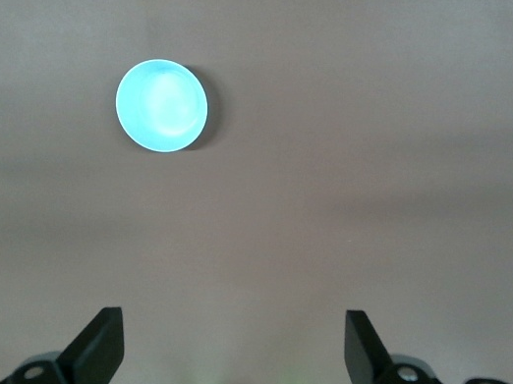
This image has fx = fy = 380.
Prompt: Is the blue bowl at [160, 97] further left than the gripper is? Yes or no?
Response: Yes

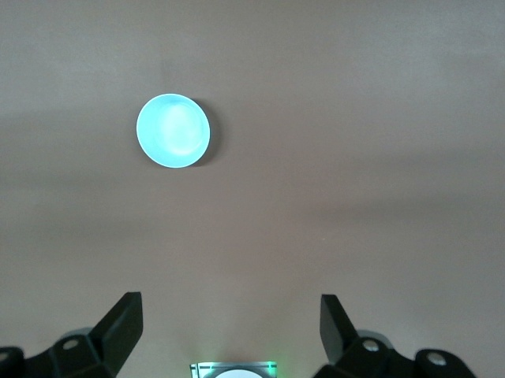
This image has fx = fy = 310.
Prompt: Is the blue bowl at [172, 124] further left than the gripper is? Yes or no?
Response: Yes

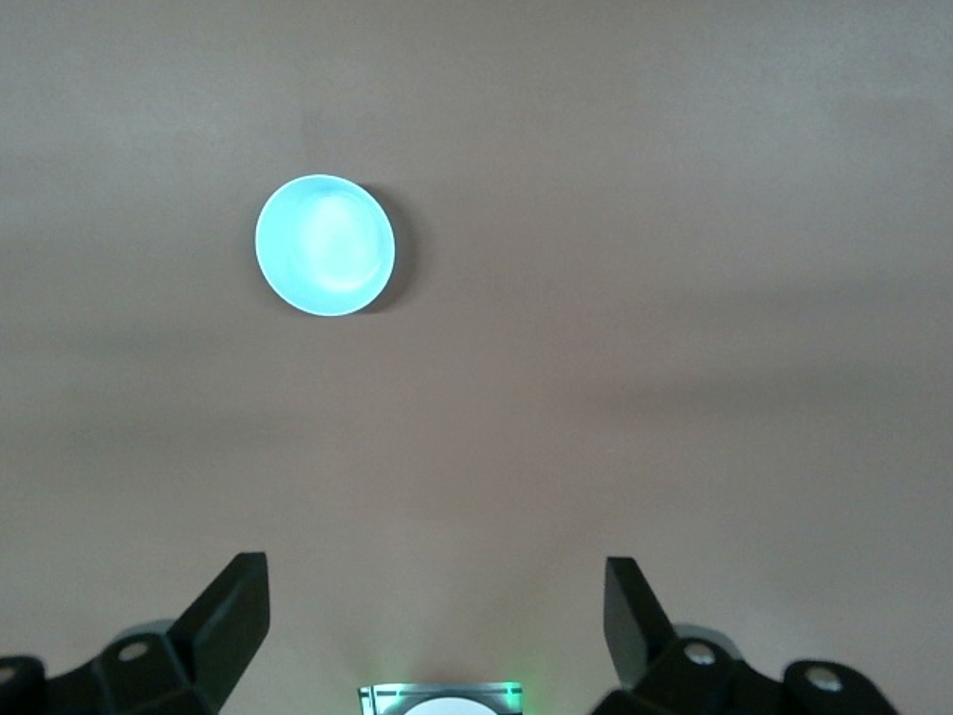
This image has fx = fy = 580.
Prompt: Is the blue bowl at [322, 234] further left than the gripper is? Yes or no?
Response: Yes

